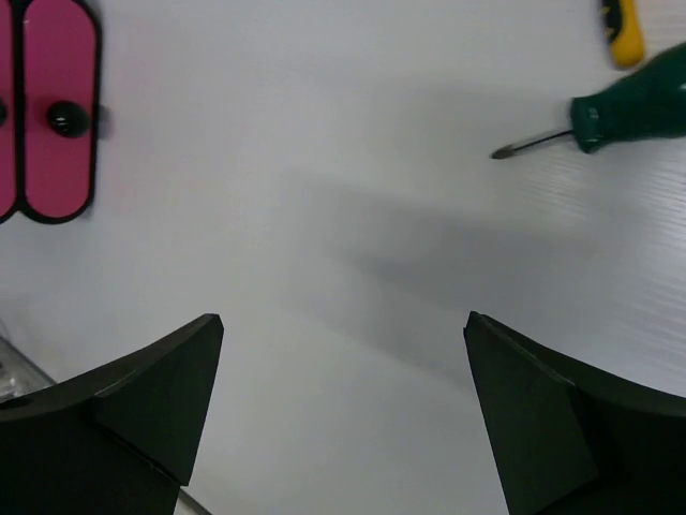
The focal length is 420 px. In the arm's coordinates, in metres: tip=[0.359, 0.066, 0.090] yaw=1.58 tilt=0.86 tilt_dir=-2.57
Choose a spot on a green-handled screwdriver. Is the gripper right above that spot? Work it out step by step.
Green-handled screwdriver: pixel (641, 106)
Going straight down, the gripper lands at: (441, 275)
Error right in the picture: about 0.086 m
Error up in the picture: about 0.077 m
Picture right, in the arm's axes = (cos(yaw), sin(yaw)) = (cos(1.58), sin(1.58)) = (-0.009, 1.000)
Picture up, in the arm's axes = (-sin(yaw), cos(yaw)) = (-1.000, -0.009)
Move = error right * picture right + error up * picture up = 0.086 * (-0.009, 1.000) + 0.077 * (-1.000, -0.009) = (-0.078, 0.085) m
New position = tip + move = (0.359, 0.066) + (-0.078, 0.085) = (0.281, 0.151) m
Length of the move = sqrt((-0.078)^2 + 0.085^2) = 0.115 m
Lined up (within 0.02 m)? 0.115 >= 0.02, so no
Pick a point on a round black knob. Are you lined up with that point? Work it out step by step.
Round black knob: pixel (68, 118)
Going straight down, the gripper lands at: (441, 275)
Error right in the picture: about -0.304 m
Error up in the picture: about 0.109 m
Picture right, in the arm's axes = (cos(yaw), sin(yaw)) = (cos(1.58), sin(1.58)) = (-0.009, 1.000)
Picture up, in the arm's axes = (-sin(yaw), cos(yaw)) = (-1.000, -0.009)
Move = error right * picture right + error up * picture up = -0.304 * (-0.009, 1.000) + 0.109 * (-1.000, -0.009) = (-0.106, -0.305) m
New position = tip + move = (0.359, 0.066) + (-0.106, -0.305) = (0.253, -0.239) m
Length of the move = sqrt((-0.106)^2 + (-0.305)^2) = 0.323 m
Lined up (within 0.02 m)? 0.323 >= 0.02, so no
